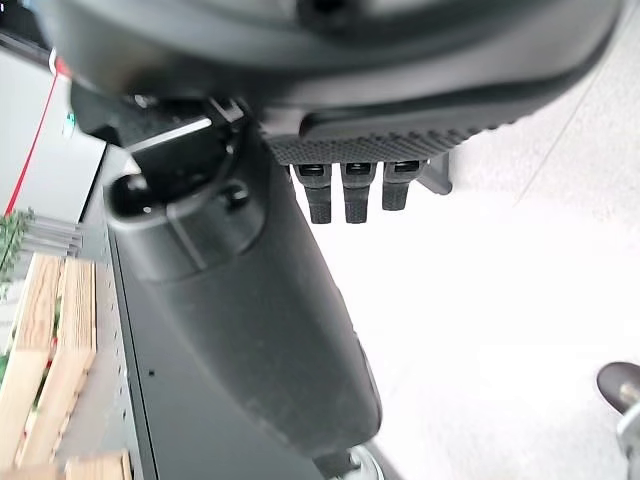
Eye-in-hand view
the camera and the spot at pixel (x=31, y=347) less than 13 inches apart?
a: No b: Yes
a
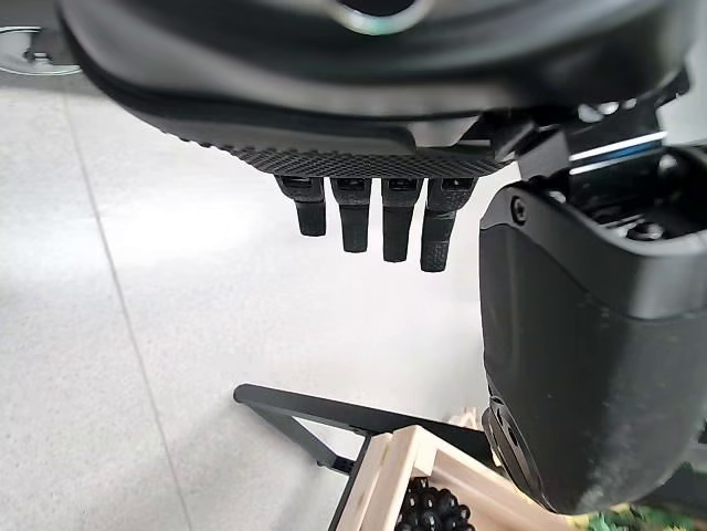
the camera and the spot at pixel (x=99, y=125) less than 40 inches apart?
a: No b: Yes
b
